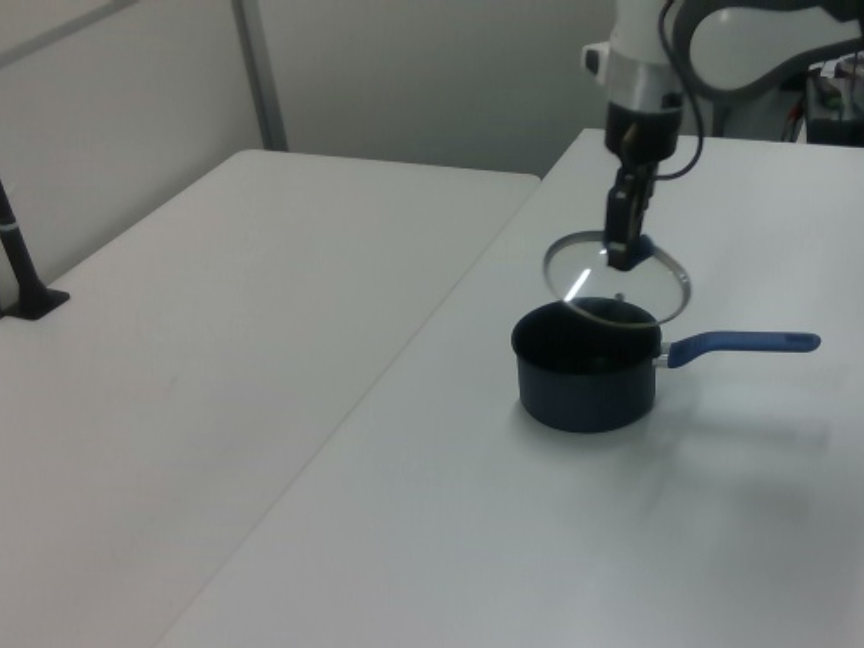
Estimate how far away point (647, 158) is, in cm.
105.2
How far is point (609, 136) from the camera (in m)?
1.061
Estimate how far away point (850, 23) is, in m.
0.839
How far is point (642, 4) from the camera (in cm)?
95.5
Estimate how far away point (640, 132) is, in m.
1.035
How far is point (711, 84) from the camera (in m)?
0.889
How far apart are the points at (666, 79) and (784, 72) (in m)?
0.147
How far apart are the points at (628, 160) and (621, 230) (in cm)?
7.2
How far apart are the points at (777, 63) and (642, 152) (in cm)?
20.2
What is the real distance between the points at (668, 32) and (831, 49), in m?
0.171
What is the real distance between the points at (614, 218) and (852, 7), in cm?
31.3
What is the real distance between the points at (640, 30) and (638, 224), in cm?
24.4
